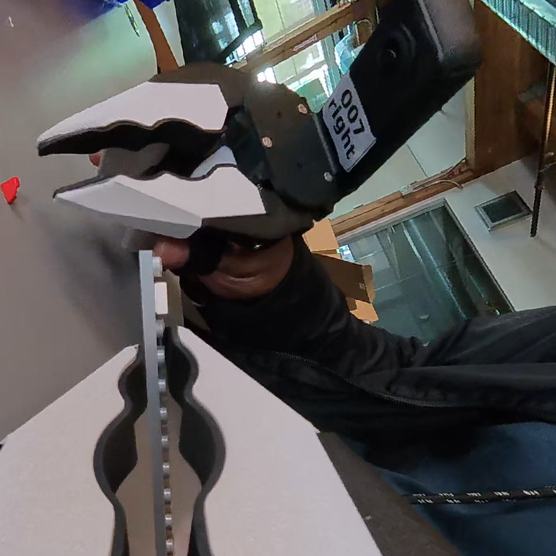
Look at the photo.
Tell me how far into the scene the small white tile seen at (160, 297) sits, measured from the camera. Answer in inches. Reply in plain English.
It's 5.2 in away.
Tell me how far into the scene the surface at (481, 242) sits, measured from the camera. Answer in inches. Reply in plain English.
It's 219.5 in away.
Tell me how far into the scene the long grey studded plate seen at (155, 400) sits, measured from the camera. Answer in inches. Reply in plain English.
It's 5.2 in away.
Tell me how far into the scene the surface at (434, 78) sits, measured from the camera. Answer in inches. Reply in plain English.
It's 9.9 in away.
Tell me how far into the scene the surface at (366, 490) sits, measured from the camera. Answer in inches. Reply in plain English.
It's 3.3 in away.
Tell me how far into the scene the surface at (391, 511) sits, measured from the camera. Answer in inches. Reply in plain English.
It's 3.2 in away.
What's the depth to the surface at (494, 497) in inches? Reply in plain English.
It's roughly 11.7 in from the lens.
